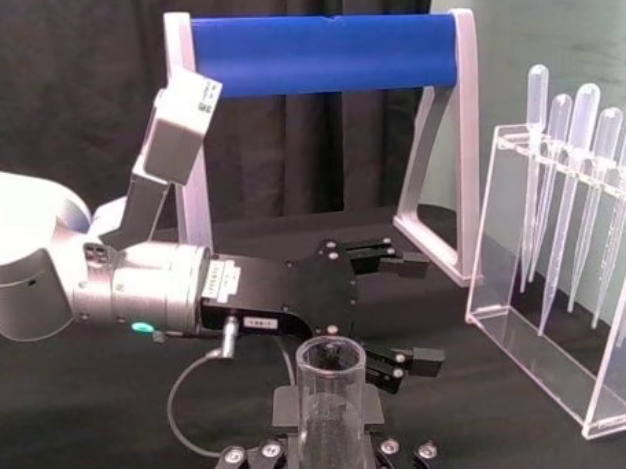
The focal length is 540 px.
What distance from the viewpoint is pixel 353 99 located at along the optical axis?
0.847 meters

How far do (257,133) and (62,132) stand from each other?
0.416 metres

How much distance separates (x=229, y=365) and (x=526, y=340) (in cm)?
26.4

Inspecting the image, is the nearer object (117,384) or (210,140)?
(117,384)

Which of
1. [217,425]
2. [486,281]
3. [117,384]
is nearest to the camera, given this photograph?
[217,425]

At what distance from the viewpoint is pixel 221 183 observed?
1142 mm

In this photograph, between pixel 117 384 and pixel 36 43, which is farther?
pixel 36 43

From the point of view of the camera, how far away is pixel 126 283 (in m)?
0.322

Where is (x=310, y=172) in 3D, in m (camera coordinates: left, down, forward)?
(0.005, -0.119, 1.026)

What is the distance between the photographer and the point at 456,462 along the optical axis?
37.6 centimetres

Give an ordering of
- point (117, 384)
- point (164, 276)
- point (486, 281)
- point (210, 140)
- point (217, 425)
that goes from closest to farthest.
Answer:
point (164, 276) < point (217, 425) < point (117, 384) < point (486, 281) < point (210, 140)

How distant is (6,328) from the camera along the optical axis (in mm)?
330

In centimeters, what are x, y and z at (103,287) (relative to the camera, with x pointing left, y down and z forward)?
(12.5, 3.2, 32.0)

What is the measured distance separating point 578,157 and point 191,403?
344 millimetres

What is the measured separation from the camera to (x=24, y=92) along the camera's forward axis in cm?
106.0

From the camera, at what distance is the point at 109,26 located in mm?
1033

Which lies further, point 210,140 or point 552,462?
point 210,140

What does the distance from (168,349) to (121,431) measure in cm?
9.8

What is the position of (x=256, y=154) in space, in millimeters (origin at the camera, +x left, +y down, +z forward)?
(116, -163, 1085)

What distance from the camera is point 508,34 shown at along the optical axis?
3.431 feet

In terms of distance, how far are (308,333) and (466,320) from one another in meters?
0.250

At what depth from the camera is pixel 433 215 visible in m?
0.751

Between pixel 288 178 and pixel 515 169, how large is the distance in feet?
2.058
